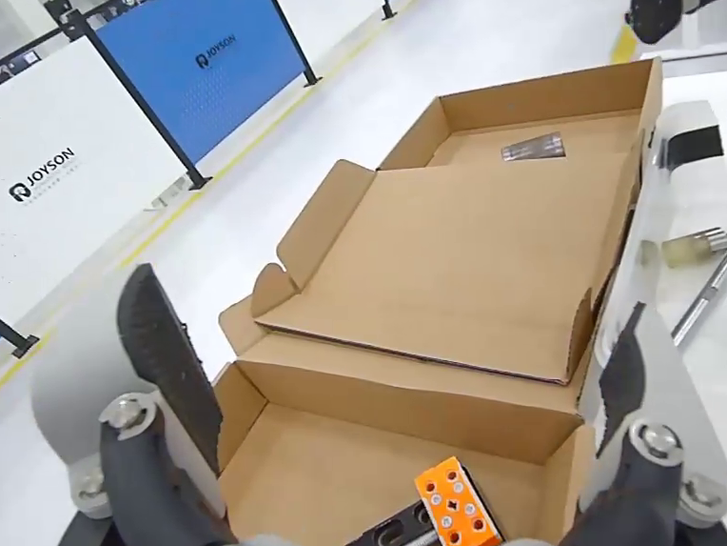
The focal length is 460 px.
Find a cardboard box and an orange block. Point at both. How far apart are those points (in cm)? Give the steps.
Cardboard box: at (465, 256), depth ≈ 43.7 cm
Orange block: at (465, 529), depth ≈ 26.0 cm
Difference in the image plane ≈ 16.9 cm
Depth difference = 43.7 - 26.0 = 17.7 cm
Straight-line distance = sqrt(difference in the image plane^2 + depth difference^2) = sqrt(16.9^2 + 17.7^2) = 24.5 cm
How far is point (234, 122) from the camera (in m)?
3.317
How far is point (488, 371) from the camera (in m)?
0.318
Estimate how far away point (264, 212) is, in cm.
247.2
